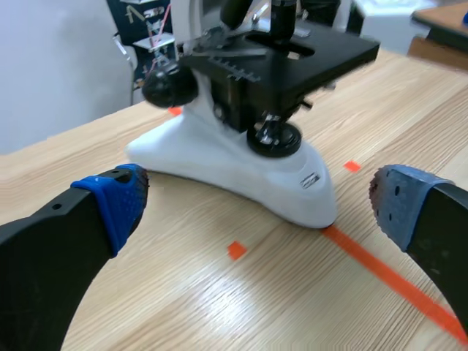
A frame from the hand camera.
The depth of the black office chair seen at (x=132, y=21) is 1192 mm.
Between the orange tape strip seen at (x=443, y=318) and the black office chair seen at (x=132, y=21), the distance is 1373 mm.
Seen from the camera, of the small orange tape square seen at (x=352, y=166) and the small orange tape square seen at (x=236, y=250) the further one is the small orange tape square seen at (x=352, y=166).
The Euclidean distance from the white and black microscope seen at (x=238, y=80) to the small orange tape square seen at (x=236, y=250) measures 186 mm.
